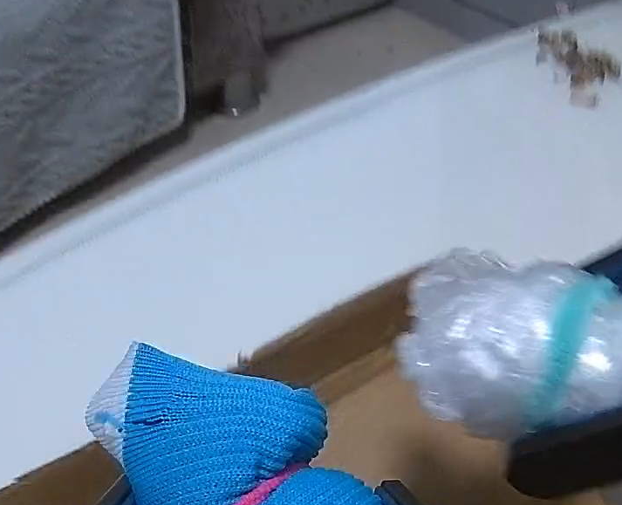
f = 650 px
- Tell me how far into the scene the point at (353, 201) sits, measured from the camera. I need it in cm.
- Roughly 30.8 centimeters.
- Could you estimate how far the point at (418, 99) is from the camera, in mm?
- Close to 372 millimeters.
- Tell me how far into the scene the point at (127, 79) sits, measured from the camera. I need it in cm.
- 87.2 centimeters.
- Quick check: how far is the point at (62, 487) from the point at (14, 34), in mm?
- Just about 706 millimeters.
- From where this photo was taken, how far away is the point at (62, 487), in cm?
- 18.4 centimeters from the camera.
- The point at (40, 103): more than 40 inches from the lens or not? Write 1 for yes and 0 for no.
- 0
